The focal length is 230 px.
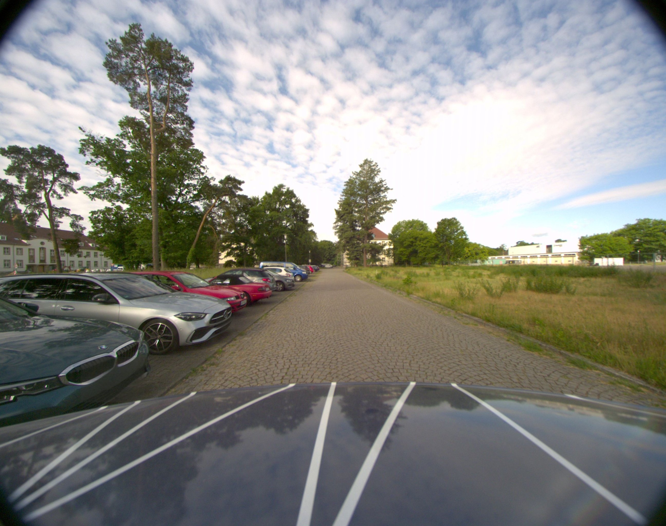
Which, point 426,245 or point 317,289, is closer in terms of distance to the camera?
point 317,289

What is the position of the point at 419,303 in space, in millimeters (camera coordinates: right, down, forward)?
(3546, 1583, 9681)

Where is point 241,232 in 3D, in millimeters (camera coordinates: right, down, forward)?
(-23329, -8401, 58881)

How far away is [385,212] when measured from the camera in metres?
60.3

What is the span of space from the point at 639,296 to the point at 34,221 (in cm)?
6714

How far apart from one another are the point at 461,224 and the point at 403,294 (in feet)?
160

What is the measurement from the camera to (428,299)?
9678 mm

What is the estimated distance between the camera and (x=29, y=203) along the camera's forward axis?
36061mm

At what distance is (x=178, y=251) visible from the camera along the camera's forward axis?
43.8 m

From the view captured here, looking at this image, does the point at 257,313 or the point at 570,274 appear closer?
the point at 257,313

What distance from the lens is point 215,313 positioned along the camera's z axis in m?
4.93

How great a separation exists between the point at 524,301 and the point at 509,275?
49.2ft

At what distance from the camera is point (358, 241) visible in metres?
65.1

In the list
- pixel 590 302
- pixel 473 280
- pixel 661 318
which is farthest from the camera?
pixel 473 280

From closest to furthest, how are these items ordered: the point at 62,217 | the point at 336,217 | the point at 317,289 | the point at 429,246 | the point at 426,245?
the point at 317,289
the point at 62,217
the point at 429,246
the point at 426,245
the point at 336,217

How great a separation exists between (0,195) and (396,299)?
5771 centimetres

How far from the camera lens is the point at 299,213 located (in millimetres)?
72808

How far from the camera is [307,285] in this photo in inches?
754

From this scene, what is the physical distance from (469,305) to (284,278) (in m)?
10.3

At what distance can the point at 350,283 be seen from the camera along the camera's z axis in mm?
19445

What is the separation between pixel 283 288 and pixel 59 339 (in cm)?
1160

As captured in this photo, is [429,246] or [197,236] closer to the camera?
[197,236]

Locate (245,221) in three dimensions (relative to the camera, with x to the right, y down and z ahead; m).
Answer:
(-22.50, -11.13, 59.12)
